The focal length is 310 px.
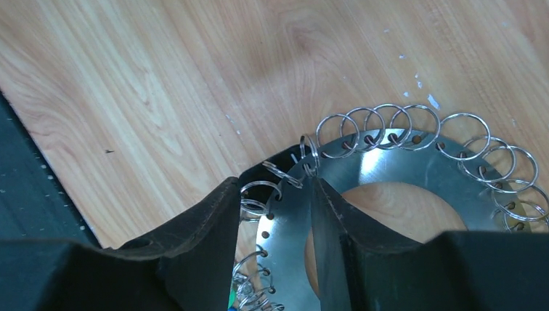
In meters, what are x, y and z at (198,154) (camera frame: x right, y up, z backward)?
(-0.043, 0.001, -0.176)

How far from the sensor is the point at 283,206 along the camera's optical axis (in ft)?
0.56

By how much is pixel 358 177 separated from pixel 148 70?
0.13 m

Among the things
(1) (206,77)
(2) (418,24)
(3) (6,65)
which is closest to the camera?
(2) (418,24)

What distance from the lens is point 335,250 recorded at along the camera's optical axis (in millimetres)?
81

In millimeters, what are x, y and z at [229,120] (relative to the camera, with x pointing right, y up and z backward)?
(-25, 19, -169)

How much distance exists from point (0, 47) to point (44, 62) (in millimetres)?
31

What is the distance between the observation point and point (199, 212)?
0.10 meters

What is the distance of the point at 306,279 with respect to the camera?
0.18 meters

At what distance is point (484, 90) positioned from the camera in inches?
5.70

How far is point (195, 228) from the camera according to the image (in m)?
0.09

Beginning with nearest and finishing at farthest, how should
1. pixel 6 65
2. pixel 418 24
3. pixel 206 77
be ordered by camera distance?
pixel 418 24 → pixel 206 77 → pixel 6 65

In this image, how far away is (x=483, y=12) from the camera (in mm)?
139

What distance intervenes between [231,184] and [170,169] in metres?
0.07

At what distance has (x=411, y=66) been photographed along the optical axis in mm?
149

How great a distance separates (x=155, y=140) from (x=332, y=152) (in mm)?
101

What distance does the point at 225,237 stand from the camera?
10.7 centimetres

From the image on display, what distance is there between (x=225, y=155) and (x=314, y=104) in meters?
0.06

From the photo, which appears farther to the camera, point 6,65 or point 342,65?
point 6,65

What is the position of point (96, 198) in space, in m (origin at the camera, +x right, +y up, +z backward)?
(-0.111, -0.026, -0.194)

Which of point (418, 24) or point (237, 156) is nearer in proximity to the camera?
point (418, 24)

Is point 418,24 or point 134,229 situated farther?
point 134,229

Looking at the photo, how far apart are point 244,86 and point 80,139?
0.11 metres
